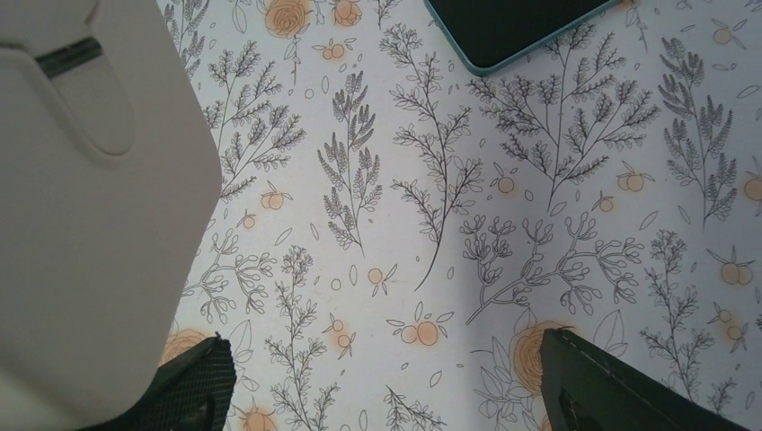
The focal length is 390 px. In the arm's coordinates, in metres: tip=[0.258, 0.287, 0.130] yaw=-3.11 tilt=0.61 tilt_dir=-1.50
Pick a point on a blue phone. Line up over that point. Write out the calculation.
Blue phone: at (496, 29)
Where the gripper would land: (400, 316)
Offset right in the image ≈ 0.059 m
Offset up in the image ≈ 0.162 m
Image right, in the arm's axes = (cos(yaw), sin(yaw)) = (cos(-3.11), sin(-3.11)) = (-1.000, -0.032)
Image up, in the arm's axes = (-sin(yaw), cos(yaw)) = (0.032, -1.000)
Move = offset right × image right + offset up × image up = 0.059 × (-1.000, -0.032) + 0.162 × (0.032, -1.000) = (-0.054, -0.164) m
New position = tip + move = (0.258, 0.287) + (-0.054, -0.164) = (0.204, 0.123) m
Length of the move = √((-0.054)² + (-0.164)²) = 0.173 m
Lined up before moving (within 0.02 m)? 0.173 ≥ 0.02, so no
